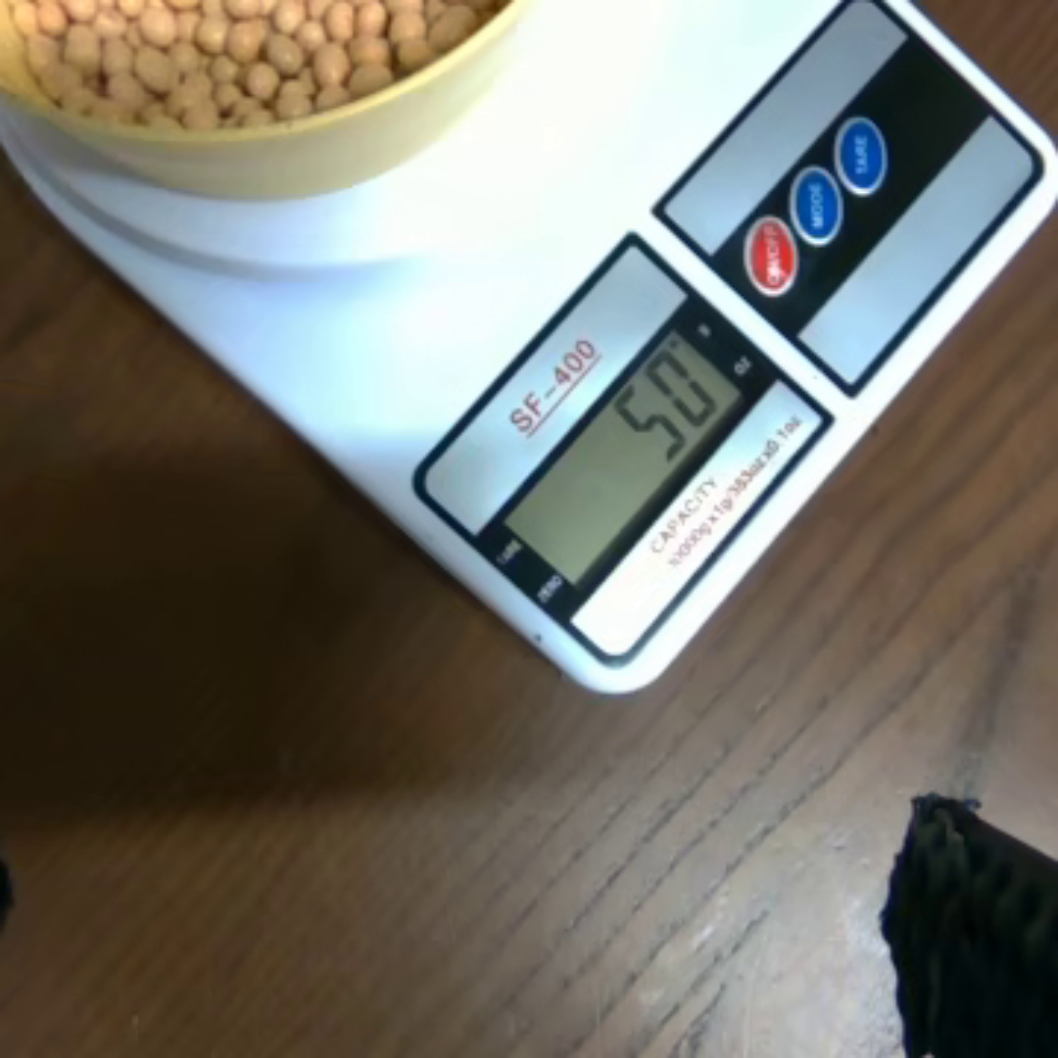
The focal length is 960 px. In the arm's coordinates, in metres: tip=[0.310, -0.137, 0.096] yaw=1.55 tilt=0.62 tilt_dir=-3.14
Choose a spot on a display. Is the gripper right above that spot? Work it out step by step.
Display: at (627, 456)
Where the gripper would land: (457, 782)
Error right in the picture ≈ 0.032 m
Error up in the picture ≈ 0.062 m
Picture right, in the arm's axes = (cos(yaw), sin(yaw)) = (cos(1.55), sin(1.55)) = (0.021, 1.000)
Picture up, in the arm's axes = (-sin(yaw), cos(yaw)) = (-1.000, 0.021)
Move = error right × picture right + error up × picture up = 0.032 × (0.021, 1.000) + 0.062 × (-1.000, 0.021) = (-0.061, 0.033) m
New position = tip + move = (0.310, -0.137) + (-0.061, 0.033) = (0.249, -0.104) m
Length of the move = √((-0.061)² + 0.033²) = 0.069 m
Lined up (within 0.02 m)? 0.069 ≥ 0.02, so no
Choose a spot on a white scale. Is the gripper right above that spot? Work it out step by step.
White scale: at (586, 327)
Where the gripper would land: (457, 782)
Error right in the picture ≈ 0.023 m
Error up in the picture ≈ 0.086 m
Picture right, in the arm's axes = (cos(yaw), sin(yaw)) = (cos(1.55), sin(1.55)) = (0.021, 1.000)
Picture up, in the arm's axes = (-sin(yaw), cos(yaw)) = (-1.000, 0.021)
Move = error right × picture right + error up × picture up = 0.023 × (0.021, 1.000) + 0.086 × (-1.000, 0.021) = (-0.086, 0.025) m
New position = tip + move = (0.310, -0.137) + (-0.086, 0.025) = (0.224, -0.112) m
Length of the move = √((-0.086)² + 0.025²) = 0.090 m
Lined up (within 0.02 m)? 0.090 ≥ 0.02, so no
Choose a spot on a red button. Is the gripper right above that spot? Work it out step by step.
Red button: at (771, 239)
Where the gripper would land: (457, 782)
Error right in the picture ≈ 0.061 m
Error up in the picture ≈ 0.106 m
Picture right, in the arm's axes = (cos(yaw), sin(yaw)) = (cos(1.55), sin(1.55)) = (0.021, 1.000)
Picture up, in the arm's axes = (-sin(yaw), cos(yaw)) = (-1.000, 0.021)
Move = error right × picture right + error up × picture up = 0.061 × (0.021, 1.000) + 0.106 × (-1.000, 0.021) = (-0.105, 0.063) m
New position = tip + move = (0.310, -0.137) + (-0.105, 0.063) = (0.205, -0.074) m
Length of the move = √((-0.105)² + 0.063²) = 0.122 m
Lined up (within 0.02 m)? 0.122 ≥ 0.02, so no
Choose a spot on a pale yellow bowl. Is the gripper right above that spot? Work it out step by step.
Pale yellow bowl: at (312, 157)
Where the gripper would land: (457, 782)
Error right in the picture ≈ -0.023 m
Error up in the picture ≈ 0.099 m
Picture right, in the arm's axes = (cos(yaw), sin(yaw)) = (cos(1.55), sin(1.55)) = (0.021, 1.000)
Picture up, in the arm's axes = (-sin(yaw), cos(yaw)) = (-1.000, 0.021)
Move = error right × picture right + error up × picture up = -0.023 × (0.021, 1.000) + 0.099 × (-1.000, 0.021) = (-0.099, -0.021) m
New position = tip + move = (0.310, -0.137) + (-0.099, -0.021) = (0.211, -0.158) m
Length of the move = √((-0.099)² + (-0.021)²) = 0.101 m
Lined up (within 0.02 m)? 0.101 ≥ 0.02, so no
